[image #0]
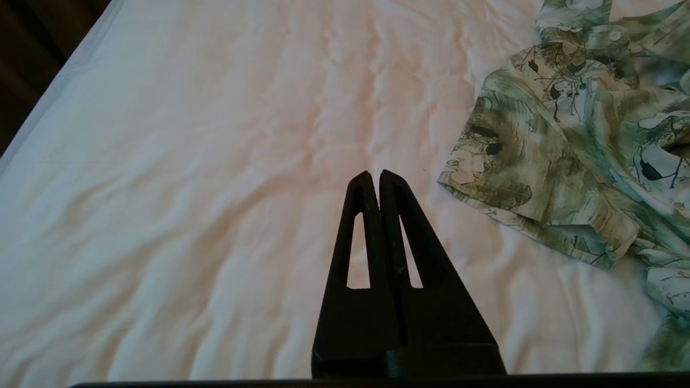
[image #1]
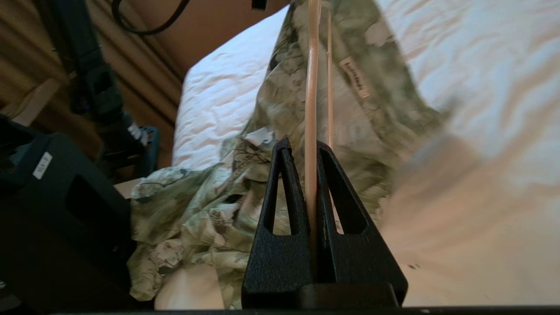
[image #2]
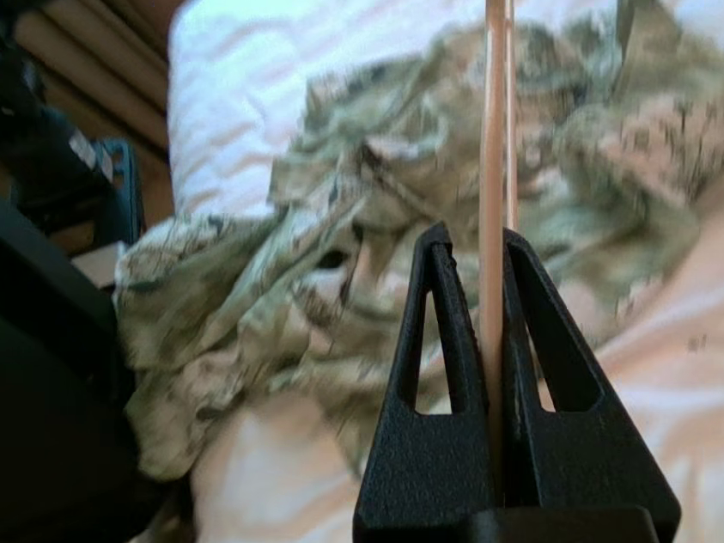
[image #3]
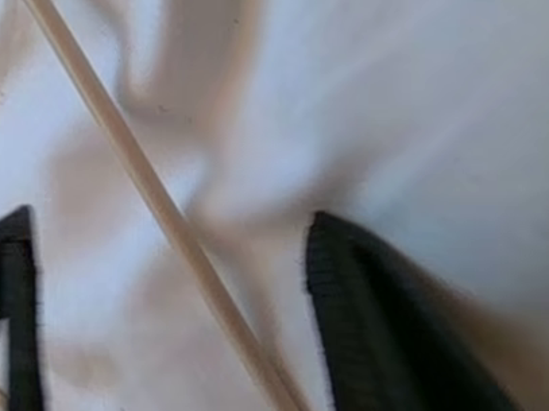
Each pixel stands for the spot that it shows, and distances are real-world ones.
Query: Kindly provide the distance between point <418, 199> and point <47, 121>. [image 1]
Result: Looks like 194.5 cm.
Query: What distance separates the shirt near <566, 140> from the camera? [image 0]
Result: Its depth is about 37.6 cm.
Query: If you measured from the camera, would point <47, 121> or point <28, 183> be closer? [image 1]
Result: Point <28, 183> is nearer.
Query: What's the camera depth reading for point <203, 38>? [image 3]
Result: Point <203, 38> sits about 12.3 cm away.
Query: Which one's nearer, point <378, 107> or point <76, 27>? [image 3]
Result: Point <378, 107> sits closer.
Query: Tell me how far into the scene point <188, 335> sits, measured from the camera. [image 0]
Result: 26.6 cm.
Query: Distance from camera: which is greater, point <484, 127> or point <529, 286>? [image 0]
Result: That's point <484, 127>.
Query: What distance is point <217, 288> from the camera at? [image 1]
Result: Depth: 38.3 cm.
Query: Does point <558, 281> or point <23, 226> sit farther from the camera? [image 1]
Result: Point <23, 226> is farther.
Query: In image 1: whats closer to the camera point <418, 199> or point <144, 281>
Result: It's point <418, 199>.
